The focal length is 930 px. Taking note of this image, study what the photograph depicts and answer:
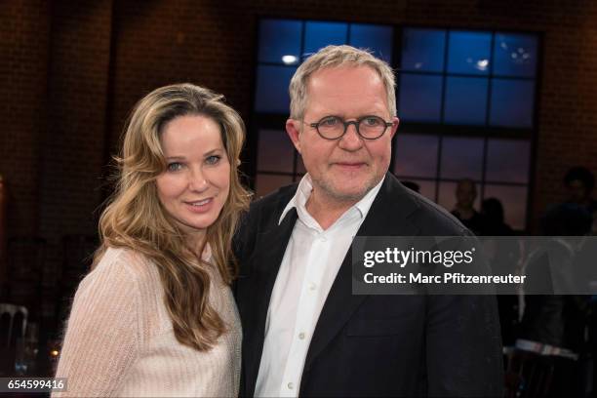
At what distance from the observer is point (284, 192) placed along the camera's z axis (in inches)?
98.3

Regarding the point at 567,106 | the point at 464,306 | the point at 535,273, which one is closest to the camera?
the point at 464,306

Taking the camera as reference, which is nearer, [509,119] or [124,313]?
[124,313]

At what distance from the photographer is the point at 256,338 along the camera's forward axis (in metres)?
2.21

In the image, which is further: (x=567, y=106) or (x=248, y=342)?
(x=567, y=106)

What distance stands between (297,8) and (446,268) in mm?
8303

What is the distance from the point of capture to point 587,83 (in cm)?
997

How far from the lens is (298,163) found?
33.3ft

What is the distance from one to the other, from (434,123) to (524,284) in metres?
4.43

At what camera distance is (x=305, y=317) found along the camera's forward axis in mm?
2168

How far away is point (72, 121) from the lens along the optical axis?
9641mm

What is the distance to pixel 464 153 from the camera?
1008 centimetres

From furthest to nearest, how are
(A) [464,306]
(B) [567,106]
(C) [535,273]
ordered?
(B) [567,106]
(C) [535,273]
(A) [464,306]

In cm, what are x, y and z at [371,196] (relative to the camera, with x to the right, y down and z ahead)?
(17, -1, 223)

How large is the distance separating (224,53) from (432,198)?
8.97 feet

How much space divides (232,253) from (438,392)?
0.68m

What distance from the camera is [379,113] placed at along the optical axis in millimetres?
2189

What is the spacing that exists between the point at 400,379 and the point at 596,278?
11.3ft

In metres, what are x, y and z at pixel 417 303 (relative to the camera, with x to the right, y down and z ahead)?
(0.26, 0.23, 2.04)

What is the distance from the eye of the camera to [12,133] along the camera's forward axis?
9.07 metres

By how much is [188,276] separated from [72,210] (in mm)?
7846

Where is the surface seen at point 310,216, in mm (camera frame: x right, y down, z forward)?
(31, 43, 2328)

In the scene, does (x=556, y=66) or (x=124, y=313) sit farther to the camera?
(x=556, y=66)
